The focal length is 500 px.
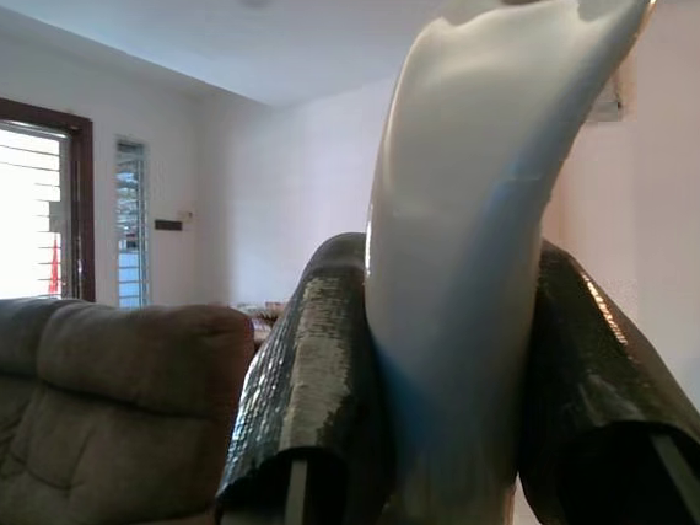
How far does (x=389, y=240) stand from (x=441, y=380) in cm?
1.8

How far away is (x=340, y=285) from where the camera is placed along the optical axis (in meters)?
0.07

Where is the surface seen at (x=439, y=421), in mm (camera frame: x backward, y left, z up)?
(-62, -11, -20)

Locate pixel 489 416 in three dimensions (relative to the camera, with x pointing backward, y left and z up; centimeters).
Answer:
(-6.2, -1.7, -1.9)

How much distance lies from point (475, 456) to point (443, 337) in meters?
0.02

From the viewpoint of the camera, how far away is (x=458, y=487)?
0.213 feet

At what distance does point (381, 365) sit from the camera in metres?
0.06

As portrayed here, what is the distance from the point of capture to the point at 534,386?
6.1cm

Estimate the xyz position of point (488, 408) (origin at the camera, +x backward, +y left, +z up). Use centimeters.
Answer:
(-6.1, -1.7, -1.8)

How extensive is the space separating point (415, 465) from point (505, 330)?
0.02 metres

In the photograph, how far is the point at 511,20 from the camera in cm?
6.1

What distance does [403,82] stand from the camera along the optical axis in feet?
0.23

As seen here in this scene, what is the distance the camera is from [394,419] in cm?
6.4

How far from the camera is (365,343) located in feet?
0.20

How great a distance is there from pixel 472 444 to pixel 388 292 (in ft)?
0.07

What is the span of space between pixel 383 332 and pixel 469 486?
24 mm

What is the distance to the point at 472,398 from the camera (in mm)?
60
